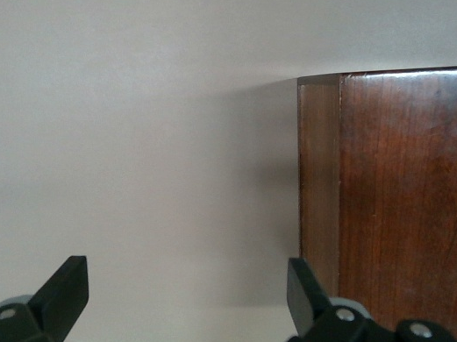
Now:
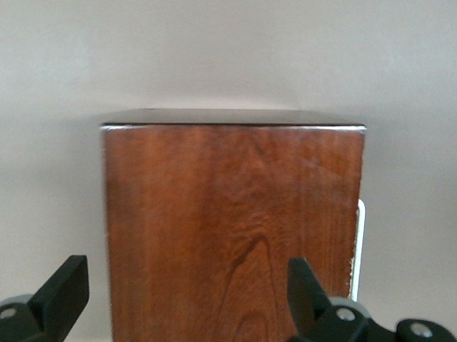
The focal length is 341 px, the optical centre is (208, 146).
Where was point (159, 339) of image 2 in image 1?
[384, 286]
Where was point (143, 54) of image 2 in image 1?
[300, 25]
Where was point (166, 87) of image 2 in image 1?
[322, 55]
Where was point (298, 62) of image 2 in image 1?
[456, 22]
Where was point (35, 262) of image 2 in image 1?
[191, 234]
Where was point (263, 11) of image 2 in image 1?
out of view
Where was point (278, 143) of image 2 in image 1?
out of view
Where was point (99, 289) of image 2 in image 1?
[252, 259]
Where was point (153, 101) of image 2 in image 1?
[310, 70]
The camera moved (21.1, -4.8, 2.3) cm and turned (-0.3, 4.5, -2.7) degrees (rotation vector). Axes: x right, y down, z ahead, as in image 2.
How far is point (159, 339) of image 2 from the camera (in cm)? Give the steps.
In image 1: (384, 286)
Lens distortion: small
With the camera's turn undone = (384, 286) rotated by (0.3, -4.5, 2.7) degrees = (345, 286)
Shift in x = 345 − 159 = 186 px
Pixels from centre = 345 − 208 = 137 px
Depth = (focal length × move right − pixels from centre × move ahead) / shift = (341 × 21.1 − 137 × 2.3) / 186 = (7195.1 − 315.1) / 186 = 6880 / 186 = 37.0 cm
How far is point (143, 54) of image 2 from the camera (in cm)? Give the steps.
In image 1: (300, 25)
Lens distortion: small
With the camera's turn undone = (300, 25) rotated by (0.3, -4.5, 2.7) degrees = (277, 29)
Shift in x = 277 − 143 = 134 px
Pixels from centre = 277 − 208 = 69 px
Depth = (focal length × move right − pixels from centre × move ahead) / shift = (341 × 21.1 − 69 × 2.3) / 134 = (7195.1 − 158.7) / 134 = 7036.4 / 134 = 52.5 cm
